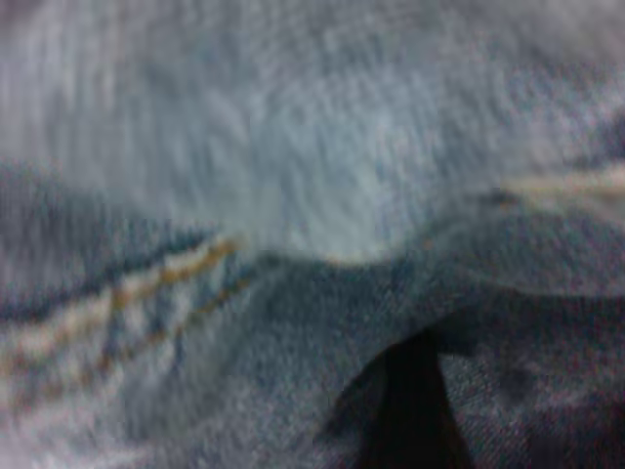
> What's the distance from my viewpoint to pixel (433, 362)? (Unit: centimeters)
Around 11.0 centimeters
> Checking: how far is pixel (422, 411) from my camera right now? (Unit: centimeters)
Around 9.4 centimeters
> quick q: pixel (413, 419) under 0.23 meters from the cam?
Yes
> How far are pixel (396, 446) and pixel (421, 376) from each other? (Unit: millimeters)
Around 21 millimeters
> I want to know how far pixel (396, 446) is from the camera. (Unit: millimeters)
Around 85 millimeters
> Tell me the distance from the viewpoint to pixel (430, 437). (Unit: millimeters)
Around 87 millimeters
